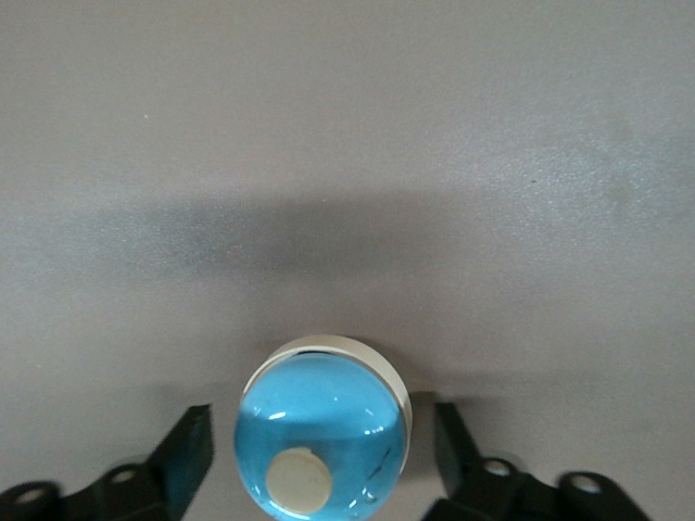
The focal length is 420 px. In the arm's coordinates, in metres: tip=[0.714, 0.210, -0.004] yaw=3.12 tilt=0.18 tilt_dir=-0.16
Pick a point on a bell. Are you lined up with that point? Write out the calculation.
Bell: pixel (323, 434)
Where the gripper would land: (322, 415)
Offset right in the image ~ 0.009 m
Offset up in the image ~ 0.010 m (as if seen from straight overhead; perspective puts the point's pixel below the landing spot)
Image right, in the arm's axes = (cos(yaw), sin(yaw)) = (cos(3.12), sin(3.12)) = (-1.000, 0.022)
Image up, in the arm's axes = (-sin(yaw), cos(yaw)) = (-0.022, -1.000)
Move = offset right * image right + offset up * image up = 0.009 * (-1.000, 0.022) + 0.010 * (-0.022, -1.000) = (-0.009, -0.010) m
New position = tip + move = (0.714, 0.210) + (-0.009, -0.010) = (0.705, 0.200) m
Distance to move = sqrt((-0.009)**2 + (-0.010)**2) = 0.013 m
Lined up (within 0.02 m)? 0.013 < 0.02, so yes
